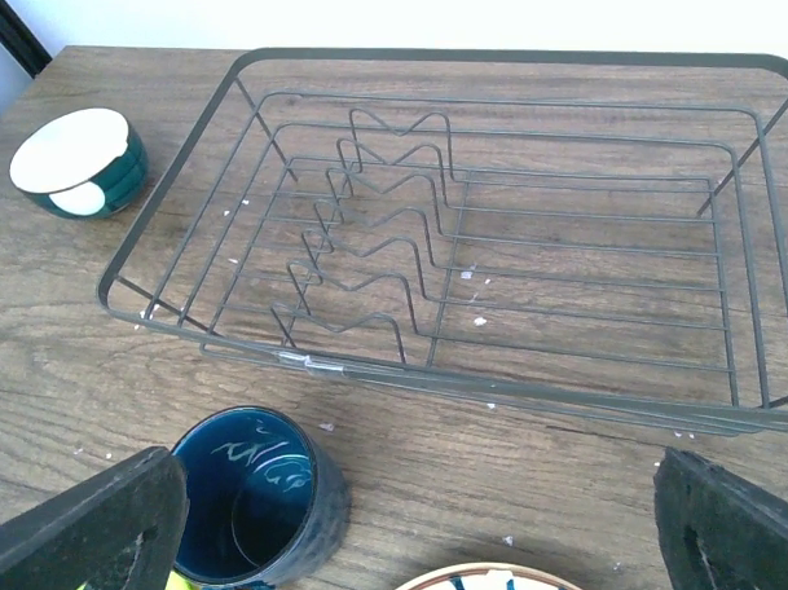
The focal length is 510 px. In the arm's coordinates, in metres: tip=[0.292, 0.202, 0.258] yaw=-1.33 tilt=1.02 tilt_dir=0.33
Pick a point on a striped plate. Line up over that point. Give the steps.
Striped plate: at (481, 584)
Going straight down, the gripper lands at: (474, 575)
Error right in the picture ≈ 0.004 m
Error up in the picture ≈ -0.004 m
Picture right, in the arm's axes = (cos(yaw), sin(yaw)) = (cos(-1.33), sin(-1.33)) = (0.238, -0.971)
Picture up, in the arm's axes = (-sin(yaw), cos(yaw)) = (0.971, 0.238)
Move = error right × picture right + error up × picture up = 0.004 × (0.238, -0.971) + (-0.004) × (0.971, 0.238) = (-0.003, -0.005) m
New position = tip + move = (0.292, 0.202) + (-0.003, -0.005) = (0.289, 0.197) m
Length of the move = √((-0.003)² + (-0.005)²) = 0.006 m
Lined up to begin with (within 0.02 m)? 0.006 < 0.02, so yes
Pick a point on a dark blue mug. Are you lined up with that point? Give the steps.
Dark blue mug: at (268, 496)
Going straight down, the gripper lands at: (474, 575)
Error right in the picture ≈ -0.133 m
Error up in the picture ≈ 0.049 m
Picture right, in the arm's axes = (cos(yaw), sin(yaw)) = (cos(-1.33), sin(-1.33)) = (0.238, -0.971)
Picture up, in the arm's axes = (-sin(yaw), cos(yaw)) = (0.971, 0.238)
Move = error right × picture right + error up × picture up = -0.133 × (0.238, -0.971) + 0.049 × (0.971, 0.238) = (0.016, 0.141) m
New position = tip + move = (0.292, 0.202) + (0.016, 0.141) = (0.308, 0.343) m
Length of the move = √(0.016² + 0.141²) = 0.142 m
Lined up (within 0.02 m)? 0.142 ≥ 0.02, so no
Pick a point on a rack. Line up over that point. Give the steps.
Rack: at (538, 233)
Going straight down, the gripper lands at: (474, 575)
Error right in the picture ≈ 0.067 m
Error up in the picture ≈ 0.252 m
Picture right, in the arm's axes = (cos(yaw), sin(yaw)) = (cos(-1.33), sin(-1.33)) = (0.238, -0.971)
Picture up, in the arm's axes = (-sin(yaw), cos(yaw)) = (0.971, 0.238)
Move = error right × picture right + error up × picture up = 0.067 × (0.238, -0.971) + 0.252 × (0.971, 0.238) = (0.261, -0.005) m
New position = tip + move = (0.292, 0.202) + (0.261, -0.005) = (0.553, 0.197) m
Length of the move = √(0.261² + (-0.005)²) = 0.261 m
Lined up to begin with (within 0.02 m)? 0.261 ≥ 0.02, so no
